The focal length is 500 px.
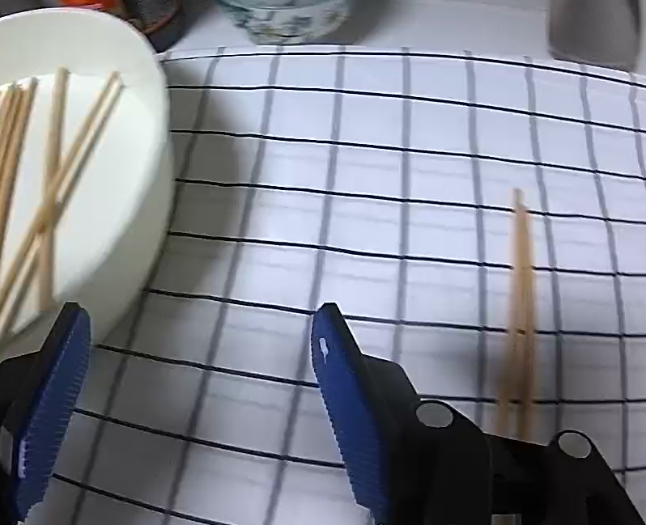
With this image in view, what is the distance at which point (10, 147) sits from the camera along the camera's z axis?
0.29 metres

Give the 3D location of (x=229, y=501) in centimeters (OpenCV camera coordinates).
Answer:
(-3.9, 11.7, 21.9)

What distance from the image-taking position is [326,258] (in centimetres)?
28.4

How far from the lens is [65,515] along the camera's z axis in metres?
0.21

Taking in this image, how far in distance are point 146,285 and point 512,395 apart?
21.3 cm

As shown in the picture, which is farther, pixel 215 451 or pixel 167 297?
pixel 167 297

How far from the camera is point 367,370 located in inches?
3.91

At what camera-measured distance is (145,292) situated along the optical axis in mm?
272

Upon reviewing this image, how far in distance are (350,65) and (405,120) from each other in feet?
0.18

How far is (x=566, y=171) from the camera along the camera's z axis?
31.3 centimetres

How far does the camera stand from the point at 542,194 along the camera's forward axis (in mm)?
305

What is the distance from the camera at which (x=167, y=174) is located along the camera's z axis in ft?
0.81

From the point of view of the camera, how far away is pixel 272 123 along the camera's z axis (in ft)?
1.07

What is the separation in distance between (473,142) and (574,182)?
0.08 metres

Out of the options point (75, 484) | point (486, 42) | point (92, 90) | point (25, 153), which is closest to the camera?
point (75, 484)

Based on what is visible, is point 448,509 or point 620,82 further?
point 620,82

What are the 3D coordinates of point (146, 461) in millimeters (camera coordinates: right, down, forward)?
(-83, 102, 225)

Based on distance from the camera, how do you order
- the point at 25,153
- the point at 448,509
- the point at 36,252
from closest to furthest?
the point at 448,509, the point at 36,252, the point at 25,153

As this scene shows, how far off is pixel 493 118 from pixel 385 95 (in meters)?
0.08

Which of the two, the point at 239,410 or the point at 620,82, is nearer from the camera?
the point at 239,410

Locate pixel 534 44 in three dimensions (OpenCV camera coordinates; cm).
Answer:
(19.8, -18.1, 38.5)

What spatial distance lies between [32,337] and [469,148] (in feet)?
0.92

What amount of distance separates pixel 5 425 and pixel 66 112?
0.999 feet
